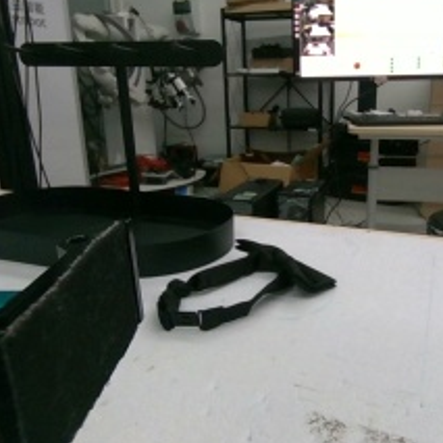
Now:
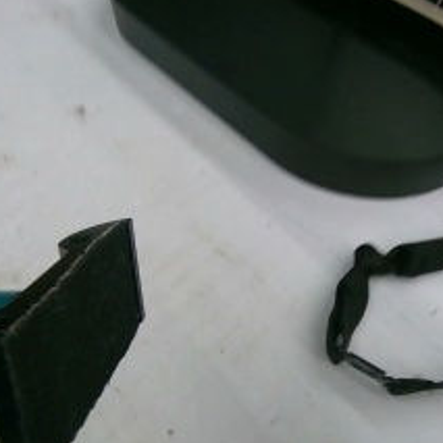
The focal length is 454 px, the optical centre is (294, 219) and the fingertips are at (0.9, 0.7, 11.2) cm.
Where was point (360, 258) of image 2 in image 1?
[171, 285]
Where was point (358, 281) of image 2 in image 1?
[172, 292]
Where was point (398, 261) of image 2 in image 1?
[194, 284]
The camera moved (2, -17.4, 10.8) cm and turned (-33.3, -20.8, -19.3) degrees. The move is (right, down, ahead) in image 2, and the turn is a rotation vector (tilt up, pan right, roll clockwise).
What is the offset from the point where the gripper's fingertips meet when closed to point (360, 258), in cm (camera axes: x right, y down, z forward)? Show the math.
In image 1: (171, 285)
Lens distortion: small
Without the rotation = (171, 285) rotated by (33.3, 20.8, 19.3) degrees = (369, -9)
Disparity in y = -9 - 258 = -267 px
Pixels from centre = -9 - 219 = -228 px
Depth = (focal length × move down - pixels from centre × move ahead) / disparity = (454 × (-17.4) - (-228) × 10.8) / (-267) = (-7899.6 - (-2462.4)) / (-267) = -5437.2 / (-267) = 20.4 cm
Right of the camera = (x - centre x) × depth / focal length = (360 - 294) × 20.4 / 454 = 3.0 cm
Down from the camera = (y - centre y) × depth / focal length = (258 - 219) × 20.4 / 454 = 1.8 cm
From the fingertips = (right, down, depth) - fingertips = (3.0, 1.8, 20.4) - (0.9, 0.7, 11.2) = (2.1, 1.1, 9.2) cm
Between the fingers? no
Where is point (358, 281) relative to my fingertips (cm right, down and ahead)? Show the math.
In image 1: (172, 292)
Lens distortion: small
Without the rotation = (172, 292) rotated by (33.3, 20.8, 19.3) degrees = (368, 0)
Disparity in y = 0 - 281 = -281 px
Pixels from centre = 0 - 219 = -219 px
Depth = (focal length × move down - pixels from centre × move ahead) / disparity = (454 × (-17.4) - (-219) × 10.8) / (-281) = (-7899.6 - (-2365.2)) / (-281) = -5534.4 / (-281) = 19.7 cm
Right of the camera = (x - centre x) × depth / focal length = (358 - 294) × 19.7 / 454 = 2.8 cm
Down from the camera = (y - centre y) × depth / focal length = (281 - 219) × 19.7 / 454 = 2.7 cm
From the fingertips = (right, down, depth) - fingertips = (2.8, 2.7, 19.7) - (0.9, 0.7, 11.2) = (1.9, 2.0, 8.5) cm
Between the fingers? no
